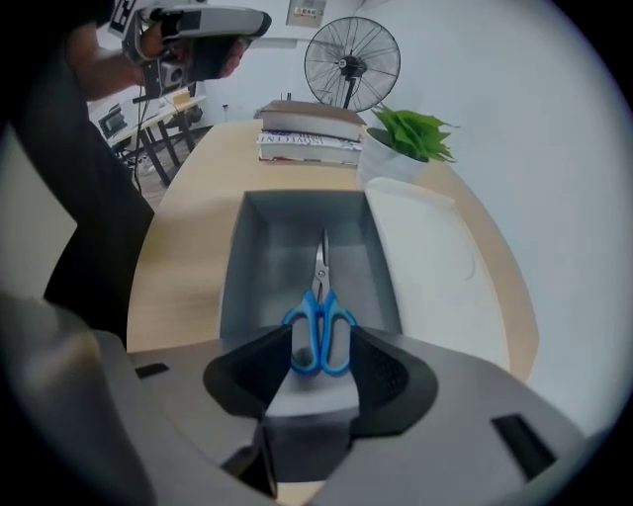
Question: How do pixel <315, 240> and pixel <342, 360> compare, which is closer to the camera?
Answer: Pixel <342, 360>.

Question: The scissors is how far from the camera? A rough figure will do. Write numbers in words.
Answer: Fifteen centimetres.

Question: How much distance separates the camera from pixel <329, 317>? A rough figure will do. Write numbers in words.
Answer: Thirteen centimetres.

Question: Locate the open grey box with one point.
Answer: <256, 260>

